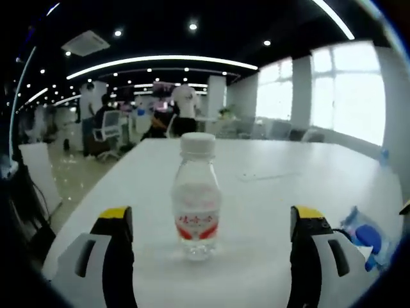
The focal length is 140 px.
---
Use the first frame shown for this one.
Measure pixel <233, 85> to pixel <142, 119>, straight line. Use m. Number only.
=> 4.45
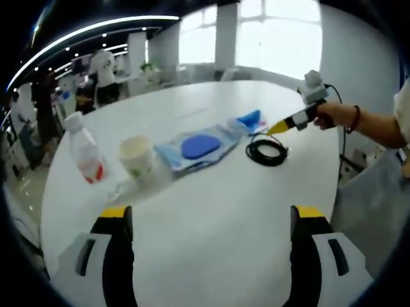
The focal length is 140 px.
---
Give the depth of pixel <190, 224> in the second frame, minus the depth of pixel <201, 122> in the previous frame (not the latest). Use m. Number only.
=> -2.84
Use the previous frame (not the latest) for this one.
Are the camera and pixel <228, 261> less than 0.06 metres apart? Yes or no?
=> No.
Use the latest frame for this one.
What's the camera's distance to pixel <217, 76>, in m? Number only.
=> 2.44
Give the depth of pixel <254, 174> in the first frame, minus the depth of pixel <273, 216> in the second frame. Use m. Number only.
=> 0.25
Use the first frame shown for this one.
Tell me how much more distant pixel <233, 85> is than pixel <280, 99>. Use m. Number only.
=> 2.90
